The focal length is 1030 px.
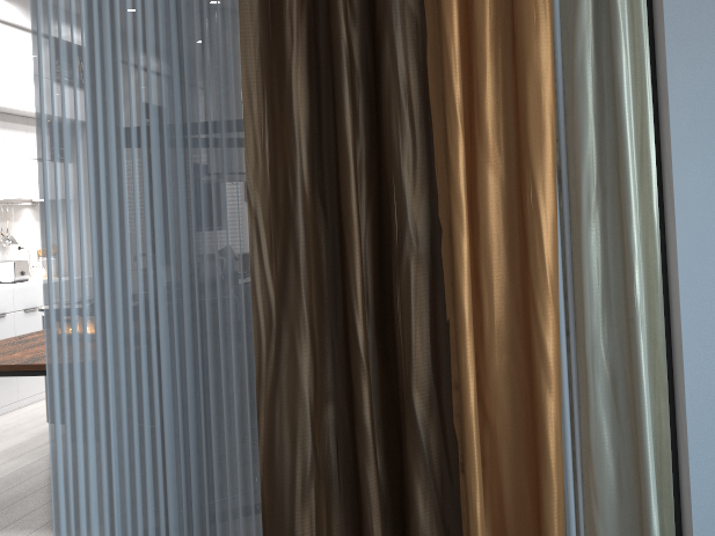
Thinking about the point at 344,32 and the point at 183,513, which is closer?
the point at 344,32

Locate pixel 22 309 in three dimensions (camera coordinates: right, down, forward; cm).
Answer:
(-269, 33, 830)

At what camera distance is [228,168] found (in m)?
2.21

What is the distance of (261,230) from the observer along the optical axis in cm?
206

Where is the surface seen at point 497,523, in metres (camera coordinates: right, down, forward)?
(0.28, 0.51, 2.10)

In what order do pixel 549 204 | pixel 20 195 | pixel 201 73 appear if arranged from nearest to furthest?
pixel 549 204 < pixel 201 73 < pixel 20 195

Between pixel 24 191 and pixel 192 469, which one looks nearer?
pixel 192 469

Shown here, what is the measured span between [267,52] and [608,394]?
0.97 meters

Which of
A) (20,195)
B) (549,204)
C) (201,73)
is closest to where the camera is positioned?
(549,204)

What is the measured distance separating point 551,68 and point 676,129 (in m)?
0.30

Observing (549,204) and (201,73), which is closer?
(549,204)

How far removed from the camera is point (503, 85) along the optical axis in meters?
2.07

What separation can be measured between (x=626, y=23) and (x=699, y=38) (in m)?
0.16

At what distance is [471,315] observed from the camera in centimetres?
203

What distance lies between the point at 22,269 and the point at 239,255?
7268mm

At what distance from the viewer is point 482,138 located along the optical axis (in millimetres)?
2058

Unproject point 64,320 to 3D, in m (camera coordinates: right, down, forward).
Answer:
(-0.65, 0.12, 2.31)

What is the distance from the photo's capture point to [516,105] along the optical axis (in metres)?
2.05

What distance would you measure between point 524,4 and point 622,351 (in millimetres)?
717

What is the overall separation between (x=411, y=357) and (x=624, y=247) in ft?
1.55

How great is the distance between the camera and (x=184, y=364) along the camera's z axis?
228cm

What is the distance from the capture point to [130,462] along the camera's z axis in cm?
231

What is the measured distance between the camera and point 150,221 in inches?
88.9
